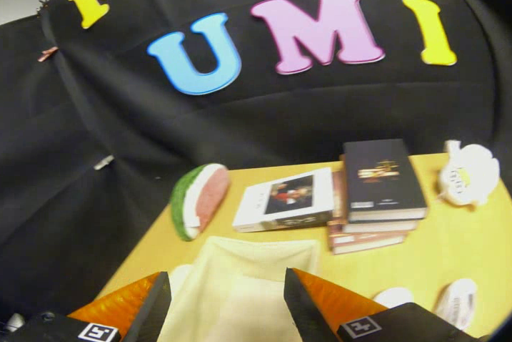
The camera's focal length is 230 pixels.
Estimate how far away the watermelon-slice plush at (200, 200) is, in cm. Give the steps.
Actual span ≈ 14.3 cm
Opposite edges: (175, 186), (216, 209)
Span in the image = sqrt((216 - 175)^2 + (209 - 186)^2) = 47 px
Depth = focal length * actual span / span in the image = 230 * 14.3 / 47 = 70.0 cm
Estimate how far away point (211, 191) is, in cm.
68.5
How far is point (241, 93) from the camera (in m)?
0.739
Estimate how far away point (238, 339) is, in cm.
34.6
